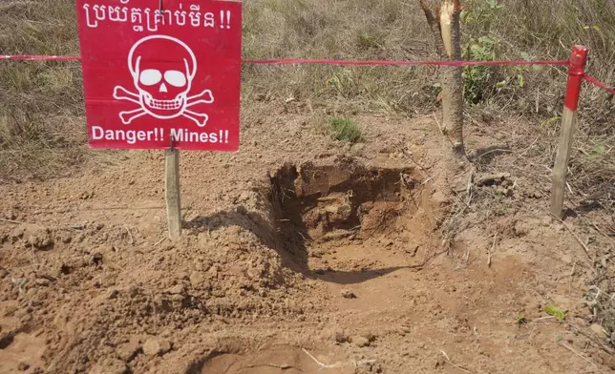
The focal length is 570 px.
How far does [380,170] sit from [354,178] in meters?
0.21

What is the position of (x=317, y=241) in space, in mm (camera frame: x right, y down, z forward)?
(79, 431, 4457)

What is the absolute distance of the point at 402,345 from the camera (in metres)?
2.88

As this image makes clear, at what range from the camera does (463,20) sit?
5.67m

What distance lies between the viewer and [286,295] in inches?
126

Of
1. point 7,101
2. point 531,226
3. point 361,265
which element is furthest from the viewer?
point 7,101

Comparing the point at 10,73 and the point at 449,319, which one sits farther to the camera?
the point at 10,73

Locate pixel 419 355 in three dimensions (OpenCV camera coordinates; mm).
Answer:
(553, 830, 2799)

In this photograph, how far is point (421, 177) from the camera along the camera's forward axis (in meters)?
4.23

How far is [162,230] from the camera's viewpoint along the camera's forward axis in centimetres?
334

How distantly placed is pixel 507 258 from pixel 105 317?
227 centimetres

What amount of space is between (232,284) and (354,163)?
1.68 m

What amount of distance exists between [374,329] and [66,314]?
1.55 metres

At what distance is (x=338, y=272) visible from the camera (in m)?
3.98

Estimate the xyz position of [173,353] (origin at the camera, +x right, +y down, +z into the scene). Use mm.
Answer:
(-614, 763, 2602)

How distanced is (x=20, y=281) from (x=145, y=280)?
2.08 feet

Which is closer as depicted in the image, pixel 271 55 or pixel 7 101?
pixel 7 101

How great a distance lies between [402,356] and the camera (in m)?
2.79

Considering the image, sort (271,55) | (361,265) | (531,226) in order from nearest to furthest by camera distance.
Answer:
(531,226), (361,265), (271,55)

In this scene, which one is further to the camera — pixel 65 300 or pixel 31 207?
pixel 31 207

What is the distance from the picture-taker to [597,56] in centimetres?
523

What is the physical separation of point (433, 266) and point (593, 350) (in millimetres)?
1218

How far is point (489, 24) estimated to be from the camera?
578 centimetres
